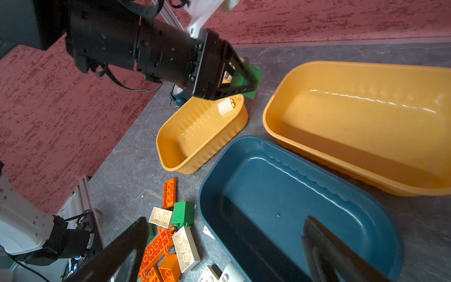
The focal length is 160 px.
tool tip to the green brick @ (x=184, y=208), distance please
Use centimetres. That's about 26.4 cm.
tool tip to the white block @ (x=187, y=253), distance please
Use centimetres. That's about 25.8 cm.
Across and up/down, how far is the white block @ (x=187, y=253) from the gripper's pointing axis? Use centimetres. Move the gripper 6.8 cm left and 22.2 cm down.
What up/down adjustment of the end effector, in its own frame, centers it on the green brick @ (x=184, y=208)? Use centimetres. For the arm to point straight at the green brick @ (x=184, y=208), its up/down shift in the gripper's frame is 18.2 cm down.
